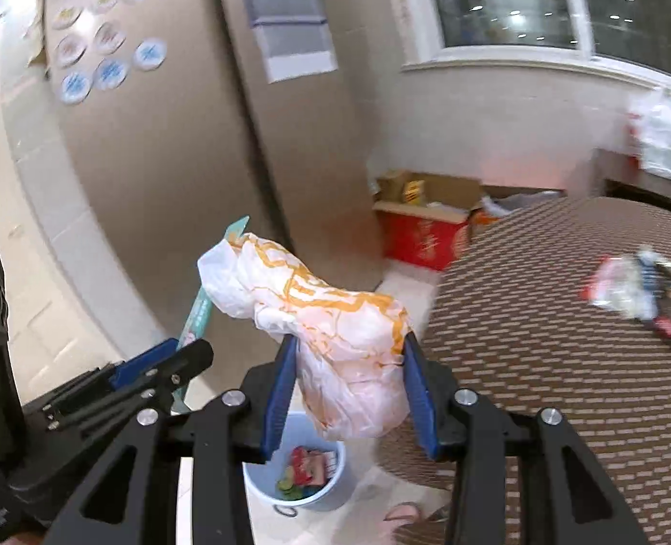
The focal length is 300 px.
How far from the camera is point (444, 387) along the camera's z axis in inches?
3.20

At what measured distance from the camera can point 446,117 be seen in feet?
3.53

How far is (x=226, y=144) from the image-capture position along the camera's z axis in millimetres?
642

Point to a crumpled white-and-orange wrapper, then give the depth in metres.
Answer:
[324,320], 0.117 metres

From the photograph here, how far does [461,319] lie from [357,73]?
1405 mm

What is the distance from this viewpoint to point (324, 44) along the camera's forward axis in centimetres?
74.6

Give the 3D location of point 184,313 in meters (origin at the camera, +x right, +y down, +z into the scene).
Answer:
(-0.381, 0.104, 0.673)

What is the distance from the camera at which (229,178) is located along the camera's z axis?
2.215ft

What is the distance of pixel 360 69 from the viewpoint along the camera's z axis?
118.1cm

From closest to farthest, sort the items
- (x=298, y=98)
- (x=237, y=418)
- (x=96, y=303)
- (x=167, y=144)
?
(x=237, y=418) → (x=167, y=144) → (x=298, y=98) → (x=96, y=303)

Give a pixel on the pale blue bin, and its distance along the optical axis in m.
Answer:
(305, 503), 0.456 m

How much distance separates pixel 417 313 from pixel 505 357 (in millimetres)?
1007

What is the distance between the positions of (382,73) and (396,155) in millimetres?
421

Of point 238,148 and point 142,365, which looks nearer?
point 142,365

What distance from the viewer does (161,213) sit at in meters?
0.57

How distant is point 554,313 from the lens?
195 millimetres

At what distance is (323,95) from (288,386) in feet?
3.06

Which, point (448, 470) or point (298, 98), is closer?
point (448, 470)

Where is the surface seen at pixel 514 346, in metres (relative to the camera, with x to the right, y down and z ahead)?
(0.132, 0.056, 0.187)
